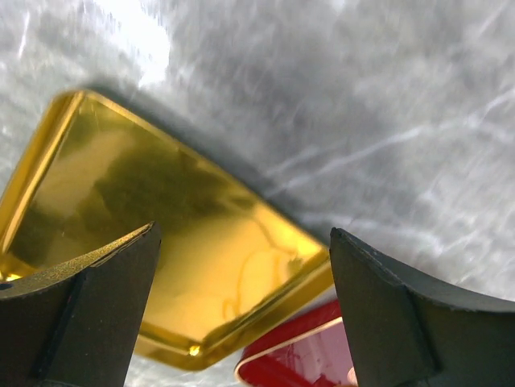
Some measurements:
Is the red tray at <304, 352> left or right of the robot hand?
right
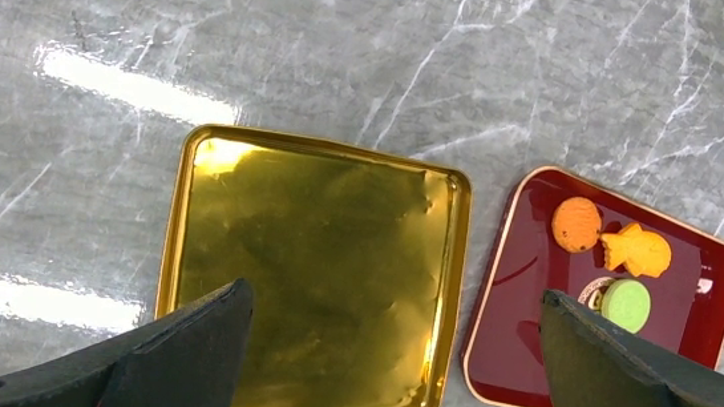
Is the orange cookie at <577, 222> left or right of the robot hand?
right
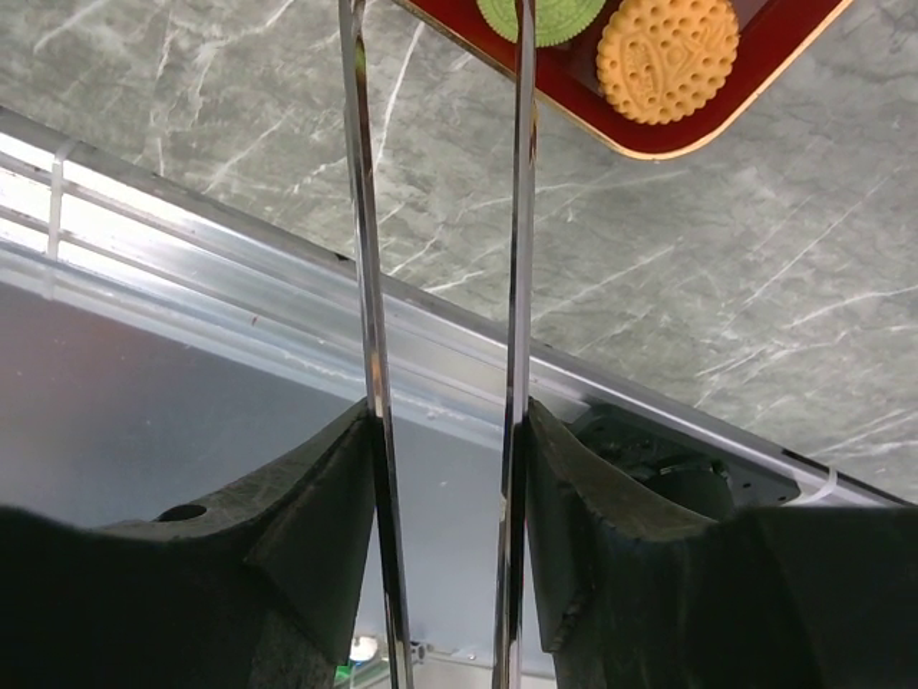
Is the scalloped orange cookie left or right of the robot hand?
right
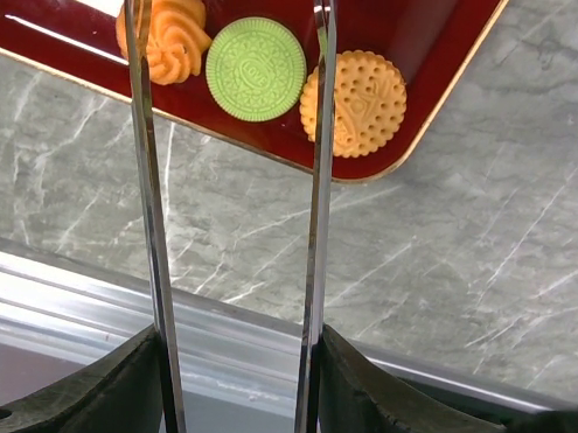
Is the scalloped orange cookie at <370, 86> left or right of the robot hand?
right
